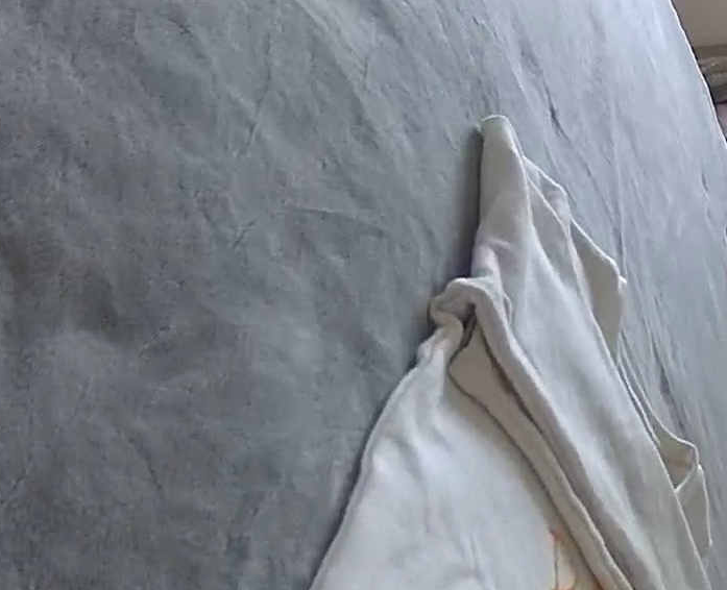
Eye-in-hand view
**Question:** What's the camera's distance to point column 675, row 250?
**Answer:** 27.2 inches

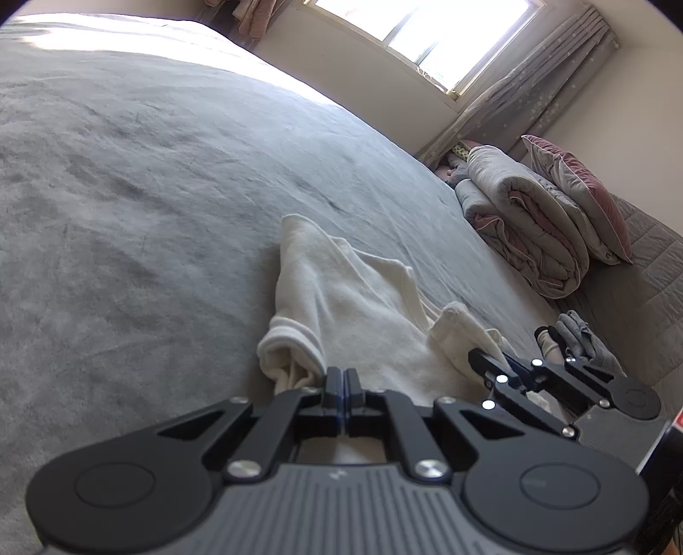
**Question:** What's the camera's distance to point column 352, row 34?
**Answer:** 67.7 inches

